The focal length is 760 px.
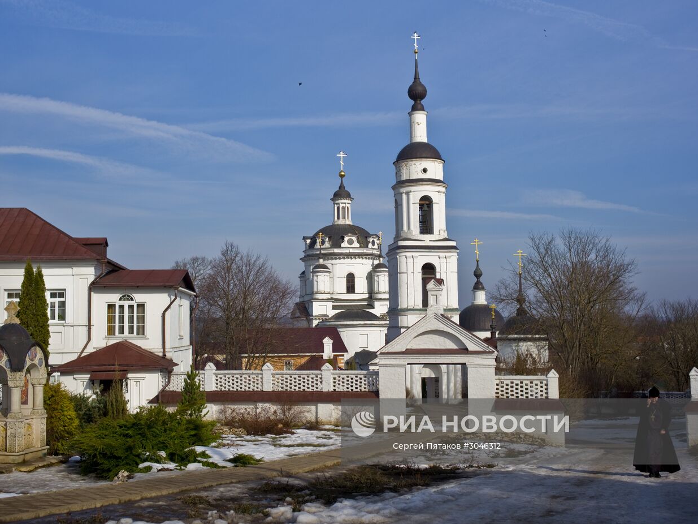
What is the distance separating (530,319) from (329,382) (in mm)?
19286

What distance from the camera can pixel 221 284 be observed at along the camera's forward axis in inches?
1956

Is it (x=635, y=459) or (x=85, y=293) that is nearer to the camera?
(x=635, y=459)

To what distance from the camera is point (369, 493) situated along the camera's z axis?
1171cm

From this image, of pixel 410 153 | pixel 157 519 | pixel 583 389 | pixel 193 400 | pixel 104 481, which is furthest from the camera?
pixel 410 153

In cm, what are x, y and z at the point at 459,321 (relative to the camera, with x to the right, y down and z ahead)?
(835, 452, 5778)

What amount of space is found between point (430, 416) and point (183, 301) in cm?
1053

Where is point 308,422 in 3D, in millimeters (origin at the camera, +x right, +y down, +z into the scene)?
(-1167, 4675, 22129)

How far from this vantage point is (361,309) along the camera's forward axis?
79894 millimetres

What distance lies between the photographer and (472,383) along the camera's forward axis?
22149 mm

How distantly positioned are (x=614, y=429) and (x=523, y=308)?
1582cm

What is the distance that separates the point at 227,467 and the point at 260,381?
977cm

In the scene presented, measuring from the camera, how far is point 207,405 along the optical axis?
2316 centimetres

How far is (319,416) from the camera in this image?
75.0 feet

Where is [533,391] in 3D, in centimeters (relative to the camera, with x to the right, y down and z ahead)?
(528, 370, 2190)

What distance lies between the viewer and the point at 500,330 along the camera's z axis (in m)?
44.6

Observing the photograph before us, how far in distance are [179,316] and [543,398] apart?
13522 mm

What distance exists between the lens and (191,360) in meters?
30.6

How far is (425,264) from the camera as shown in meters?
48.1

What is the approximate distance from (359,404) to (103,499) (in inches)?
492

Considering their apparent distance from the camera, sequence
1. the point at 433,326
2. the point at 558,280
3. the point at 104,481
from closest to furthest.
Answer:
the point at 104,481 < the point at 433,326 < the point at 558,280

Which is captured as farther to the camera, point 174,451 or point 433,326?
point 433,326
